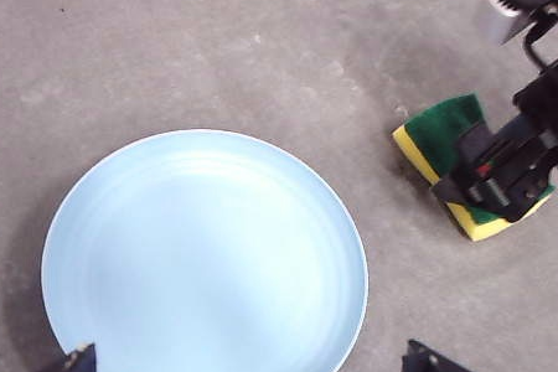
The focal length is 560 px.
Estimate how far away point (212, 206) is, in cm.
39.2
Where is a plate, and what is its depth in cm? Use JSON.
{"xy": [205, 277], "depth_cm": 37.0}
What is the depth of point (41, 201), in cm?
38.2
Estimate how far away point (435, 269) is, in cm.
40.4
